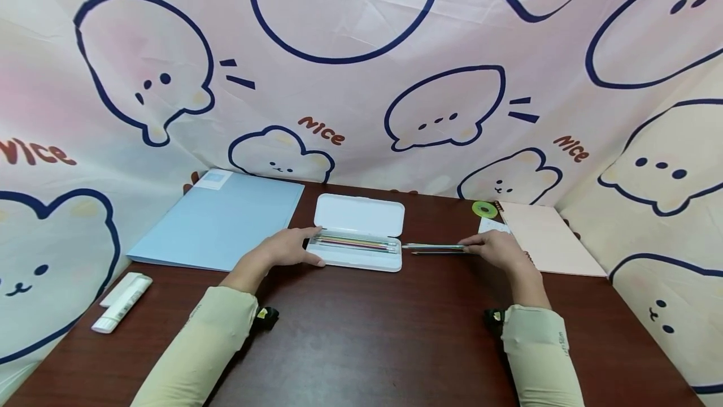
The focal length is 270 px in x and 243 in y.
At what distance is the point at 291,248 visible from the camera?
1.573 ft

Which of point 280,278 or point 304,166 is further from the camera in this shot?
point 304,166

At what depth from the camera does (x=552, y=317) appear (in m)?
0.406

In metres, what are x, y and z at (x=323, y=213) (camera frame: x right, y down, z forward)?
(-0.102, 0.024, 0.612)

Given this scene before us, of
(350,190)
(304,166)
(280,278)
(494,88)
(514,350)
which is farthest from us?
(350,190)

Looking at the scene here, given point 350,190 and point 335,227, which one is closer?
point 335,227

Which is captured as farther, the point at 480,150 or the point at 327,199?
the point at 480,150

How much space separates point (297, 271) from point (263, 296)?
3.11 inches

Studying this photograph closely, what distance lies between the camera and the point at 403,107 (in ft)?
1.831

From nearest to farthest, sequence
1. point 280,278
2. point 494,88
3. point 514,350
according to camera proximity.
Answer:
1. point 514,350
2. point 280,278
3. point 494,88

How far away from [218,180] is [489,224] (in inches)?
27.94

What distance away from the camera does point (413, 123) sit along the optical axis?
0.606 m

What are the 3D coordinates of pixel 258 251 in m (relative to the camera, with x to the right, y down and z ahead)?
(-0.181, 0.086, 0.444)

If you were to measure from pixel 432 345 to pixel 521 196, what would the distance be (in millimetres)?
545

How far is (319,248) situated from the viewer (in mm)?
566

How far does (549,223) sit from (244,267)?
824 mm

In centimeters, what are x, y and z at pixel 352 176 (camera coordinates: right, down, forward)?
(-4.3, -8.4, 73.6)

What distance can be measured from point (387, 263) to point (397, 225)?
4.10 inches

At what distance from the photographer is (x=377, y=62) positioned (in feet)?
1.529

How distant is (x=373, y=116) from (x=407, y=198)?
31.4 centimetres

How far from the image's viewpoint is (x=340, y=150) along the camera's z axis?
635mm

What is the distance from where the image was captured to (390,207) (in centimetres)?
62.5

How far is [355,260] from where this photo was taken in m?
0.556
